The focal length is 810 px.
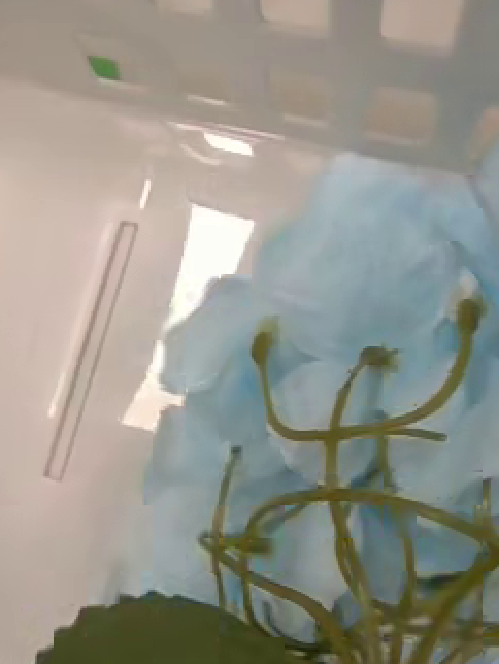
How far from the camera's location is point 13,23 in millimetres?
202

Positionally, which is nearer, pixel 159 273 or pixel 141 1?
pixel 141 1

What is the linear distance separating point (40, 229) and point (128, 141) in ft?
0.117

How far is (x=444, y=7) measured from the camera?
157mm

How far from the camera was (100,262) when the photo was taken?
0.740 ft

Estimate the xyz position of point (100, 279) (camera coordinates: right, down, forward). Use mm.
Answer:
(-42, -15, 225)

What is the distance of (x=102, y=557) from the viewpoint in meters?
0.211

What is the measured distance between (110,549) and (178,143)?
4.46 inches

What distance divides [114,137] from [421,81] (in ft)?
0.298

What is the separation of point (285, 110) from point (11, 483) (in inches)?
4.85

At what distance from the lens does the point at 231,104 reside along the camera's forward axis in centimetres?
21.0

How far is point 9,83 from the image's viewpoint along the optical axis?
23.6 cm

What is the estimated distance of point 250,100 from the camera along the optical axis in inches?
8.09

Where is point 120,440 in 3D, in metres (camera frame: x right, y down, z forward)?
(-0.035, 0.029, 0.216)

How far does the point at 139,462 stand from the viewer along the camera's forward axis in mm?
214

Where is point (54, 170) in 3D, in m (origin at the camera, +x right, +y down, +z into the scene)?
(-0.056, -0.047, 0.232)

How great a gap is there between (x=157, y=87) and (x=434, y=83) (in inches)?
2.84

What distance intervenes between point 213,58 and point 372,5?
4.5cm

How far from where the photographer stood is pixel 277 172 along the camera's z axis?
0.728 feet
